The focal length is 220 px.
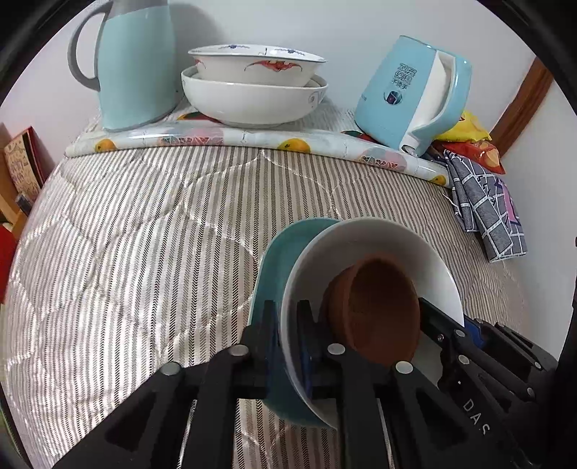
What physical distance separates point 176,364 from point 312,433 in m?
0.125

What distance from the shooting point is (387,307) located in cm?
12.7

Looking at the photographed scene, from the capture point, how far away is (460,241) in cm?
25.5

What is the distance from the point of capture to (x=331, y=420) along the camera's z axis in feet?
0.242

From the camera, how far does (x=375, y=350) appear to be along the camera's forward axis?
4.58 inches

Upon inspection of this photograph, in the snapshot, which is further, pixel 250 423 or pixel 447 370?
pixel 250 423

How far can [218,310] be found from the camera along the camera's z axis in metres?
0.156

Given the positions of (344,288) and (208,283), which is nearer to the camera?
(344,288)

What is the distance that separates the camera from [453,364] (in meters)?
0.074

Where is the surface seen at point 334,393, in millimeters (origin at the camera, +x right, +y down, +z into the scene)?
(18, 51, 66)

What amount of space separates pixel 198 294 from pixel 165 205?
0.096 m

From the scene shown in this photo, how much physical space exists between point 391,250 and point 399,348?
6.3cm

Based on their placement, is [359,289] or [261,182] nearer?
[359,289]

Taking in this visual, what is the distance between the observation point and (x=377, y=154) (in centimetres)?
25.5

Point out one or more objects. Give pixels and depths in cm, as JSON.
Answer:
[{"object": "white bowl", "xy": [360, 241], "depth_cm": 12.7}, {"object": "teal plate", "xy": [277, 259], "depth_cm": 13.7}, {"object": "brown bowl", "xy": [378, 306], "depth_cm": 12.8}, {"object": "striped quilt", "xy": [144, 252], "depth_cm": 16.3}]

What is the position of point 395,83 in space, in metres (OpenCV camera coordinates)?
(0.160, -0.243, 0.223)

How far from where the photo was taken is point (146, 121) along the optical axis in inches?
9.04

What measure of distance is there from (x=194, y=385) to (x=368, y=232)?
0.118 meters
